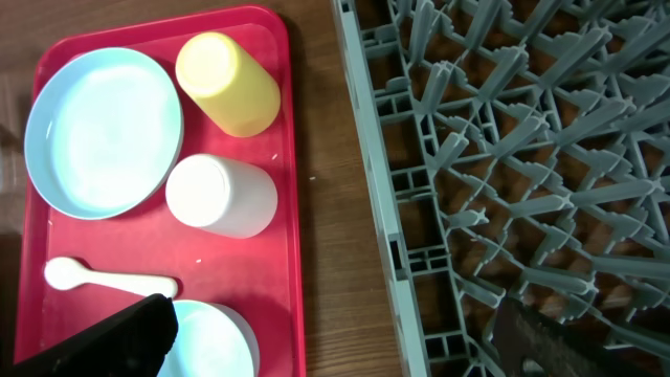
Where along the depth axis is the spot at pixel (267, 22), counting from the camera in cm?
35.8

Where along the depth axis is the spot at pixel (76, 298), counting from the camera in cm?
35.0

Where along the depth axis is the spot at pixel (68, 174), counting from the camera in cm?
36.7

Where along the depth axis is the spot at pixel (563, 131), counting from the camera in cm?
27.3

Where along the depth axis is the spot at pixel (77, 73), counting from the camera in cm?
37.7

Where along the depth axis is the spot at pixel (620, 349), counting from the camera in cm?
26.9

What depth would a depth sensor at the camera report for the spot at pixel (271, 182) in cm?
32.2

